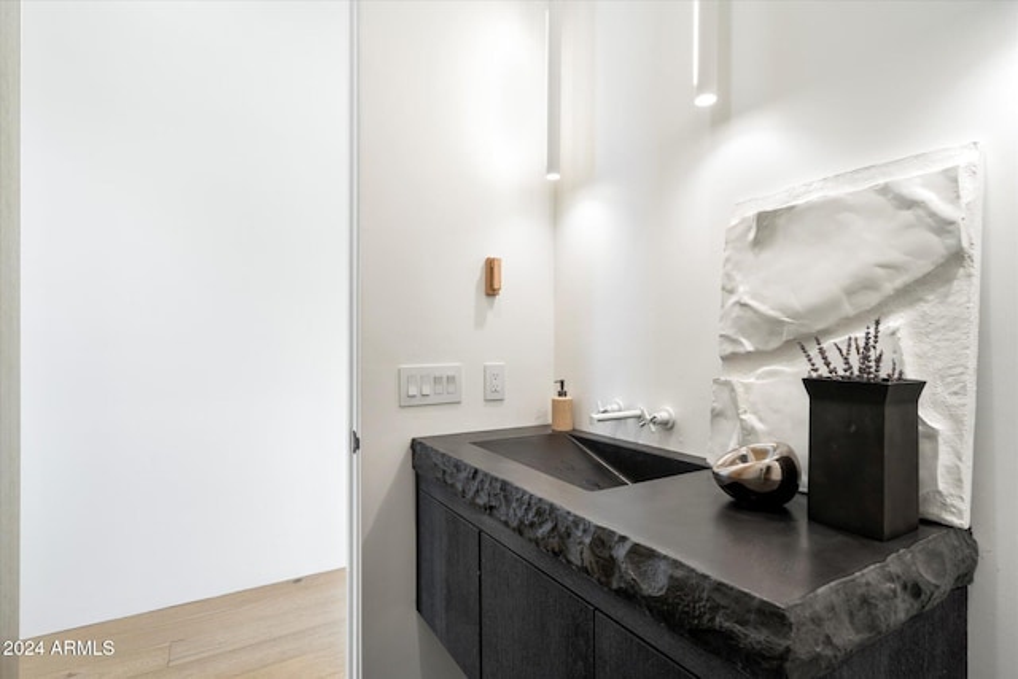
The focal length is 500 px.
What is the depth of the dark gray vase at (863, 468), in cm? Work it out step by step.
Endpoints: (863, 380), (863, 537)
Actual span ≈ 23.4 cm
Span in pixels = 537 - 380 = 157 px
Distance from the camera = focal length × actual span / span in pixels = 500 × 23.4 / 157 = 74.5 cm
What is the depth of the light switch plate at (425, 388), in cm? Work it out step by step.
Endpoints: (398, 386), (461, 384)
Actual span ≈ 20.0 cm
Span in pixels = √((461 - 398)² + (386 - 384)²) = 63 px
Distance from the camera = focal length × actual span / span in pixels = 500 × 20.0 / 63 = 158.7 cm
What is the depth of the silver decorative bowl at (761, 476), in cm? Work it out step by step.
Endpoints: (712, 476), (799, 476)
Actual span ≈ 14.8 cm
Span in pixels = 799 - 712 = 87 px
Distance from the camera = focal length × actual span / span in pixels = 500 × 14.8 / 87 = 85.1 cm
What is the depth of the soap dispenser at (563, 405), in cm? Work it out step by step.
Endpoints: (562, 378), (563, 431)
Actual span ≈ 18.0 cm
Span in pixels = √((563 - 562)² + (431 - 378)²) = 53 px
Distance from the camera = focal length × actual span / span in pixels = 500 × 18.0 / 53 = 169.8 cm
